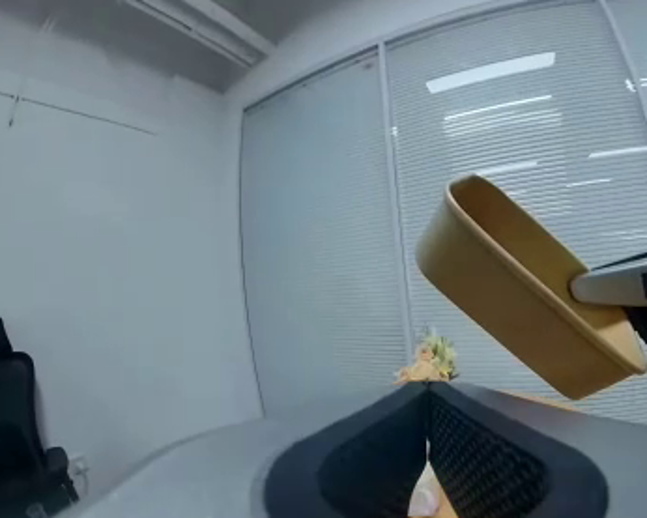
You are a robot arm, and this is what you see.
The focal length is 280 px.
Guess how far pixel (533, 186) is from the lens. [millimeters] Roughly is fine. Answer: approximately 841 mm
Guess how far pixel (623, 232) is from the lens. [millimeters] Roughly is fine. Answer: approximately 625 mm
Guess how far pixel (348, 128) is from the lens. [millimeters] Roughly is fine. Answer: approximately 1390 mm
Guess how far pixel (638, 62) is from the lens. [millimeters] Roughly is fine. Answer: approximately 497 mm
